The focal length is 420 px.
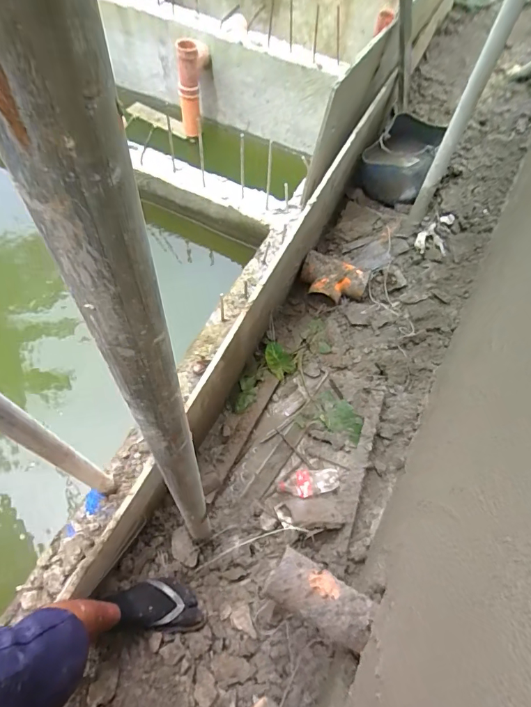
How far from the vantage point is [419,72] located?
2080mm

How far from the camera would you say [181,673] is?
0.960m

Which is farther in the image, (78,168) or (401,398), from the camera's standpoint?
(401,398)

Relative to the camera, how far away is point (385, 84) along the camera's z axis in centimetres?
164.8

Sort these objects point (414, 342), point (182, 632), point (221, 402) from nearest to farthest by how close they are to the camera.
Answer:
point (182, 632), point (221, 402), point (414, 342)

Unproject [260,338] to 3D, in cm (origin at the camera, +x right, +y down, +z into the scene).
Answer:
(-1.8, -5.1, 145.9)

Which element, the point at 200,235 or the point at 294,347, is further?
the point at 200,235

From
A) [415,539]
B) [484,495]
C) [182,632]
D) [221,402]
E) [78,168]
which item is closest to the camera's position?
[78,168]

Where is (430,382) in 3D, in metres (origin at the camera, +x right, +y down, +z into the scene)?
(0.559, 0.101, 1.432)

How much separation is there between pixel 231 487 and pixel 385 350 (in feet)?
2.298

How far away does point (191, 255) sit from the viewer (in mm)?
1950

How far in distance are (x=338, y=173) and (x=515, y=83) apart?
49.57 inches

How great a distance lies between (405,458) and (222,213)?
1.223 metres

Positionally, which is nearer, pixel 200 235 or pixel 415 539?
pixel 415 539

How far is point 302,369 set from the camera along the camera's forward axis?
1.473m

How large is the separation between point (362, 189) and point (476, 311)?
2.344 ft

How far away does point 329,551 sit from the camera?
1.176m

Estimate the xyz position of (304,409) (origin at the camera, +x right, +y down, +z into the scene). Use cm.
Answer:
(13.2, 18.9, 141.7)

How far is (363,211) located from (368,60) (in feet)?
1.634

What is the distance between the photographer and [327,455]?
1.340m

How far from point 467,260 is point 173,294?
1300mm

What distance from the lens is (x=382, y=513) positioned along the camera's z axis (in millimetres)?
1266

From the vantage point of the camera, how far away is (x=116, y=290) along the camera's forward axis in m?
0.216
